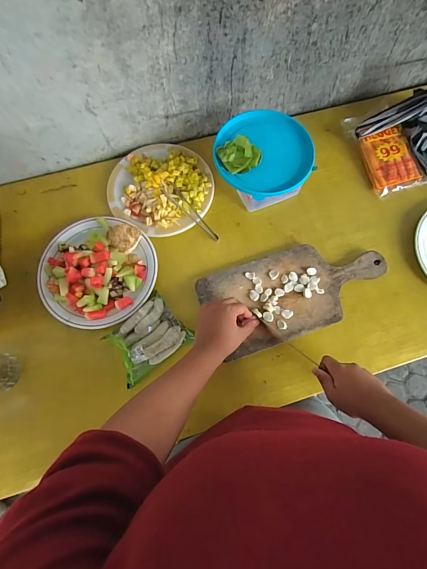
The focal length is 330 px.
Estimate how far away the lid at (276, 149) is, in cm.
62.7
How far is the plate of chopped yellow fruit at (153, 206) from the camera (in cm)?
68.9
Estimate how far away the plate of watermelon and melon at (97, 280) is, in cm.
63.1
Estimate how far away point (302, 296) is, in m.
0.630
